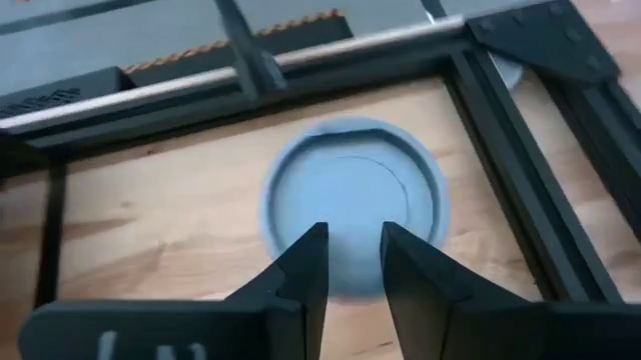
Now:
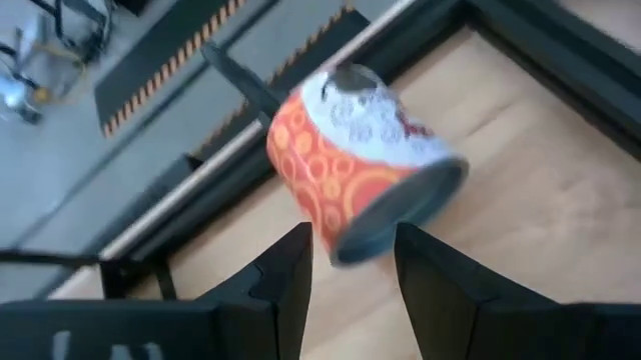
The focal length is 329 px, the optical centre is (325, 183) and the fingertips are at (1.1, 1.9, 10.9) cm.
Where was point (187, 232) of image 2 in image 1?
[101, 144]
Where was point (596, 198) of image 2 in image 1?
[477, 248]
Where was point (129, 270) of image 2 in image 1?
[20, 153]
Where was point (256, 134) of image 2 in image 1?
[223, 80]
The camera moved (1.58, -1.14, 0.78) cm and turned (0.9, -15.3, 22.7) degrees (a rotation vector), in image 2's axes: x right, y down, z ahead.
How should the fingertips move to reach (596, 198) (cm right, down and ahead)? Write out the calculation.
In image 1: (477, 248)
Lens distortion: small
With the camera's turn undone = (477, 248) rotated by (-0.9, 15.3, -22.7) degrees = (619, 171)
Parallax in y = 171 - 198 = -27 px
Pixels from centre = 171 - 183 = -12 px
Depth = (focal length * move down - pixels from centre * move ahead) / parallax = (329 * (-1.14) - (-12) * 0.78) / (-27) = (-375.06 - (-9.36)) / (-27) = -365.7 / (-27) = 13.5 cm
Right of the camera ≈ 11.3 cm
Down from the camera ≈ 0.6 cm
From the fingertips = (right, down, depth) - fingertips = (11.3, 0.6, 13.5) - (1.1, 1.9, 10.9) = (10.2, -1.3, 2.6) cm
Would closing now pinch that exact spot? no
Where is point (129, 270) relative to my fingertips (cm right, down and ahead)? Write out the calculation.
In image 1: (20, 153)
Lens distortion: small
With the camera's turn undone = (20, 153) rotated by (-0.9, 15.3, -22.7) degrees = (162, 247)
Parallax in x = 162 - 129 = 33 px
Pixels from centre = 162 - 325 = -163 px
Depth = (focal length * move right - pixels from centre * move ahead) / parallax = (329 * 1.58 - (-163) * 0.78) / 33 = (519.82 - (-127.14)) / 33 = 646.96 / 33 = 19.6 cm
Right of the camera = (x - centre x) * depth / focal length = (129 - 325) * 19.6 / 329 = -11.7 cm
Down from the camera = (y - centre y) * depth / focal length = (270 - 183) * 19.6 / 329 = 5.2 cm
From the fingertips = (right, down, depth) - fingertips = (-11.7, 5.2, 19.6) - (1.1, 1.9, 10.9) = (-12.8, 3.3, 8.7) cm
Would closing now pinch that exact spot? no
